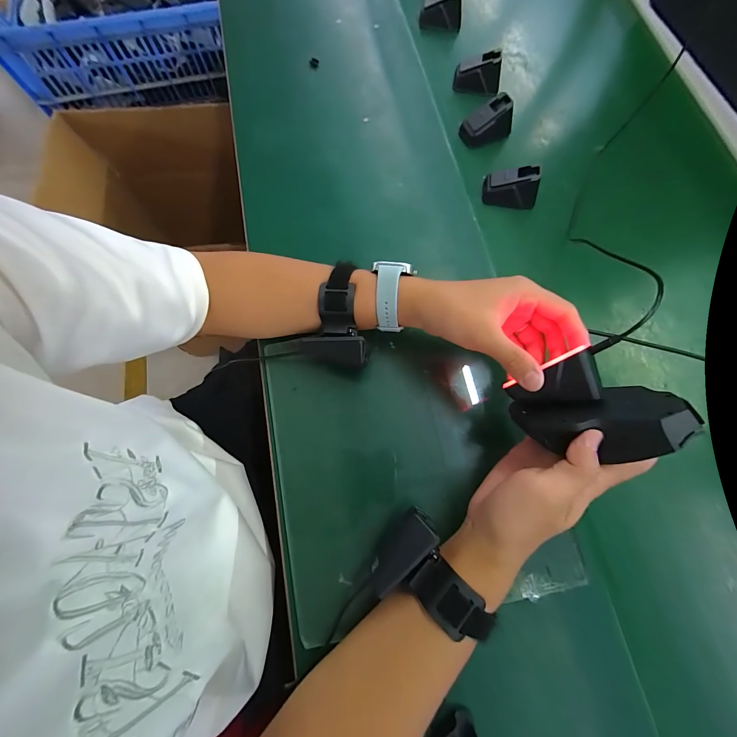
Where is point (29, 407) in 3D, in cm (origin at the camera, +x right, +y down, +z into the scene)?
(-19.7, 2.3, 18.9)

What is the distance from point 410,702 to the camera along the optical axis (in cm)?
24.8

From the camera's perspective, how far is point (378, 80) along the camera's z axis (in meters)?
0.49

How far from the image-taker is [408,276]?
30.8 centimetres

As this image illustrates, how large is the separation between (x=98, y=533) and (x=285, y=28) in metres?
0.74

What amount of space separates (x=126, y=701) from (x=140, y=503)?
120 millimetres

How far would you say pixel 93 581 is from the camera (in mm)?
240

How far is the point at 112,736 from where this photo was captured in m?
0.18

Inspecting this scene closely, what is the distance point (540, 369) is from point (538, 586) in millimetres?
212

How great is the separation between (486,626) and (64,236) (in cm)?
41.6

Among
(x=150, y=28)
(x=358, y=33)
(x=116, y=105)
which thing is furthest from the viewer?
(x=116, y=105)

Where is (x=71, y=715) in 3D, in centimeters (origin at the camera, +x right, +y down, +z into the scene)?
(-16.3, 19.0, 17.8)

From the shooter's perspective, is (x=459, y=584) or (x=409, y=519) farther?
(x=409, y=519)

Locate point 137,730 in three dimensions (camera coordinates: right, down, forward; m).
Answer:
(-0.136, 0.213, 0.191)

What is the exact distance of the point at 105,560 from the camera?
0.25 m

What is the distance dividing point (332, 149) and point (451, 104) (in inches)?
7.68

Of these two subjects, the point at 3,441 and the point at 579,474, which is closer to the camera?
the point at 3,441

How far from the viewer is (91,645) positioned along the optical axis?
0.672 feet

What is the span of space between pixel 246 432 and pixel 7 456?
1.080ft

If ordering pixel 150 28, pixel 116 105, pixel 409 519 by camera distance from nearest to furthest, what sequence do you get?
pixel 409 519 < pixel 150 28 < pixel 116 105

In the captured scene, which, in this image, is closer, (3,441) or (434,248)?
(3,441)

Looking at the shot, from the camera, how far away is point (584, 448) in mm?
223

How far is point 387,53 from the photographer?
1.648ft
